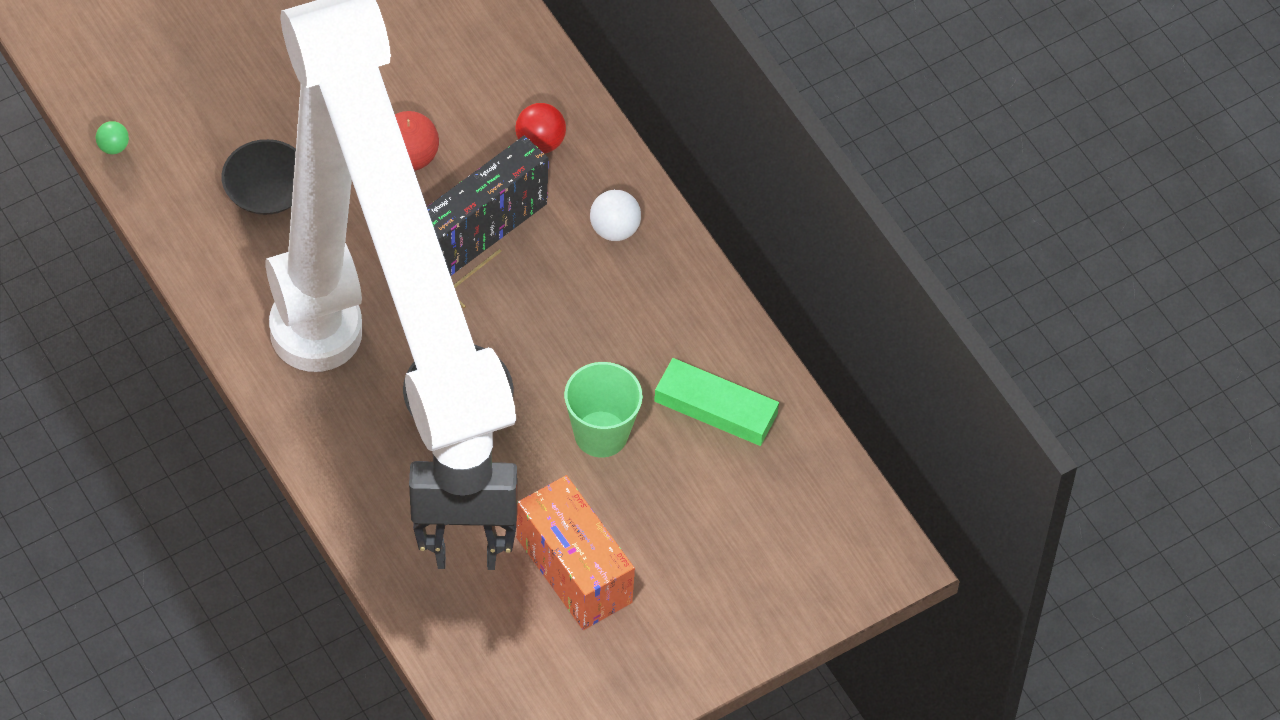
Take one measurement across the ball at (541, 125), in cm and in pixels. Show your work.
Physical size ≈ 5.6 cm
Endpoints: (520, 113), (563, 138)
Apparent size = √((563 − 520)² + (138 − 113)²) = 50 px
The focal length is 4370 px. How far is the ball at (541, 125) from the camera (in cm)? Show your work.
Distance = focal length × physical size / apparent size = 4370 × 5.6 / 50 = 489.4 cm
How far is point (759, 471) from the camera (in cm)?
470.6
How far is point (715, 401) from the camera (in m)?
4.72
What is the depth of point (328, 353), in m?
4.72
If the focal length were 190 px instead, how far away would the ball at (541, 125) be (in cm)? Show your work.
Distance = focal length × physical size / apparent size = 190 × 5.6 / 50 = 21.3 cm
